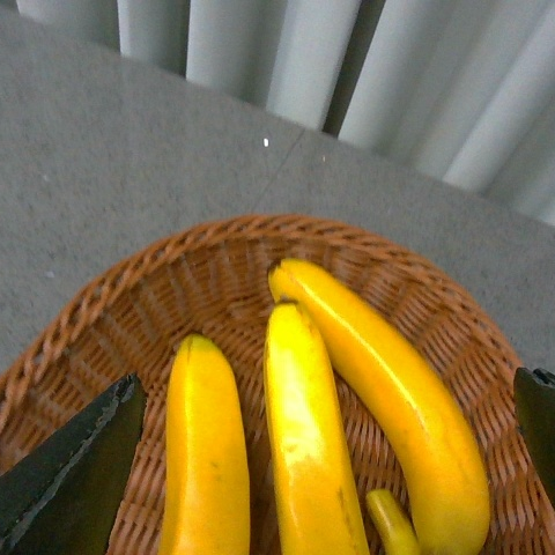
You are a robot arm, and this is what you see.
<question>What is the depth value of the banana basket at (58,337), in m? Just the number.</question>
<answer>0.216</answer>
<question>How far does the banana basket at (58,337) sit to either side of the jaws, in m? Just the number. Count right as positive.</question>
<answer>-0.112</answer>
